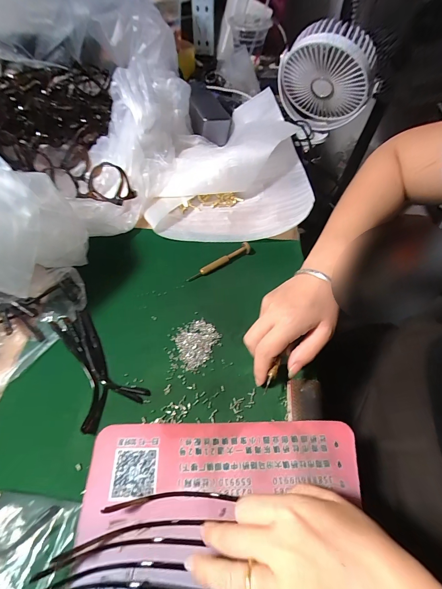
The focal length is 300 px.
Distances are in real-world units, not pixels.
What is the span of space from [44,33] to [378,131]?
3.132 feet

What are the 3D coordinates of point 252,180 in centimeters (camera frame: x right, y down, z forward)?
(4.6, -16.9, 43.7)

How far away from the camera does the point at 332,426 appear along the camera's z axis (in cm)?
27.9

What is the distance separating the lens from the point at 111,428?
27.4 cm

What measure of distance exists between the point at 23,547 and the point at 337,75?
700 mm

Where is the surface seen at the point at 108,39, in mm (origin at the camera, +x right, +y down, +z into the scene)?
(-188, -426, 493)

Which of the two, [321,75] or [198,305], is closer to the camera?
[198,305]

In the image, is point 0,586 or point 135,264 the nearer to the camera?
point 0,586

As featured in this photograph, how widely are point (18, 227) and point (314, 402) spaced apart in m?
0.320

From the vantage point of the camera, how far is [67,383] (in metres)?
0.297

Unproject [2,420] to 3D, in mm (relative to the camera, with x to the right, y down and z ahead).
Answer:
(-207, 119, 280)

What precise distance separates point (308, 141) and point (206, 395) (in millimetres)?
504

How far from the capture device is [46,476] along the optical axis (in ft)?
0.838

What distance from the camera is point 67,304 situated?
347 mm

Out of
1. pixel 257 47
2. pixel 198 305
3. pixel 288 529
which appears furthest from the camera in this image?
pixel 257 47

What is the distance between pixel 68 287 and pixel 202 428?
23.2 cm

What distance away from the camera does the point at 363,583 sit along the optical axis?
6.21 inches

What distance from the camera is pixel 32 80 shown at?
487 mm

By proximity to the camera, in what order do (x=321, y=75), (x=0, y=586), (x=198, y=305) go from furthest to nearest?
(x=321, y=75), (x=198, y=305), (x=0, y=586)

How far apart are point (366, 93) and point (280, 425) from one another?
531mm

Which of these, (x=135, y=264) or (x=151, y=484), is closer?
(x=151, y=484)

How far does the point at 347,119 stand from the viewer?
0.543 metres

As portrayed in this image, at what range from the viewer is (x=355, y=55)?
0.447 metres
